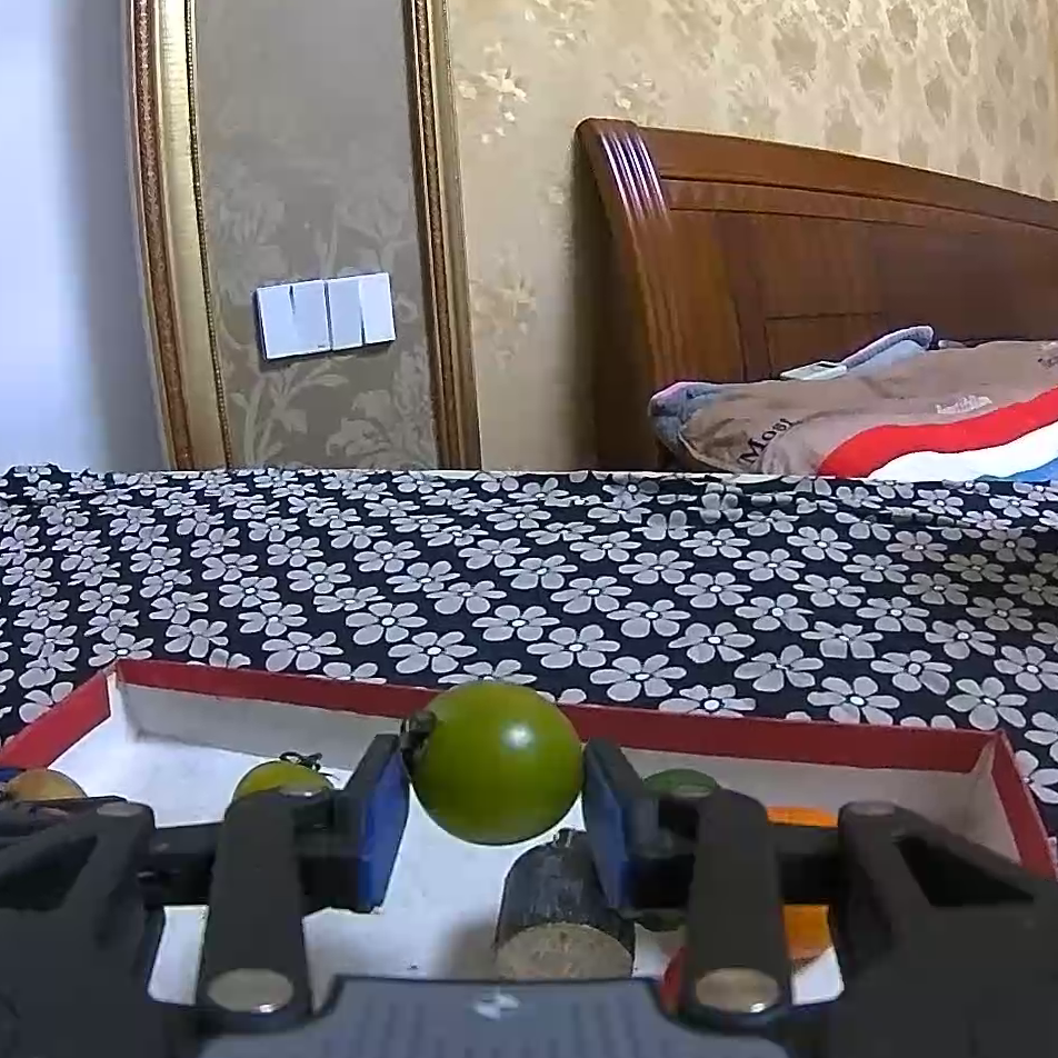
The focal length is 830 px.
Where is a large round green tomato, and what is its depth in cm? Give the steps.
Position in the image: (490, 752)
Edges: (495, 682), (495, 844)
Size in the image = 844 - 682 = 162 px
Real size ≈ 2.8 cm
Distance from the camera = focal length · real size / size in the image = 830 · 2.8 / 162 = 14.3 cm
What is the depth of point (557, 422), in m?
1.257
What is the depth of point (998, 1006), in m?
0.047
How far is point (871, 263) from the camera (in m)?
1.383
